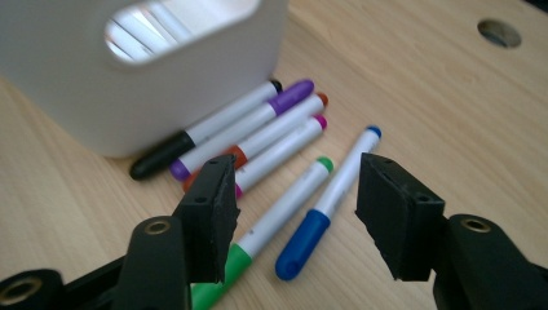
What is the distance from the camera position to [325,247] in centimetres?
18.9

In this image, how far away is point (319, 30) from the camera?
291mm

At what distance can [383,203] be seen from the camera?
84 mm

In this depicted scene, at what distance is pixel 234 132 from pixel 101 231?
0.358 ft

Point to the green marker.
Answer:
(272, 224)

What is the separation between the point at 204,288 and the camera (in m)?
0.159

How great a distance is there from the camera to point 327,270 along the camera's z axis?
0.183 metres

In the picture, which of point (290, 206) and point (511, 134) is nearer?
point (290, 206)

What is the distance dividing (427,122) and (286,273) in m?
0.181

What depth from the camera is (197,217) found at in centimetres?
7.1

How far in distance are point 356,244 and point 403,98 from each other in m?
0.145

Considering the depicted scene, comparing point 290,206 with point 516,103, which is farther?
point 516,103

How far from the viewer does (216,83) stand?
0.189 m

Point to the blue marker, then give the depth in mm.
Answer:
(326, 208), 188 mm

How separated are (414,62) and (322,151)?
0.487ft

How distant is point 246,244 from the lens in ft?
0.560

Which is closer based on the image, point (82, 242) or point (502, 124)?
point (82, 242)

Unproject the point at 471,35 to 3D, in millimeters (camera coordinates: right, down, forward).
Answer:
(220, -133, 310)

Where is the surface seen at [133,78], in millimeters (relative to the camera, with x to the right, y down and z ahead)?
(-70, -39, 140)
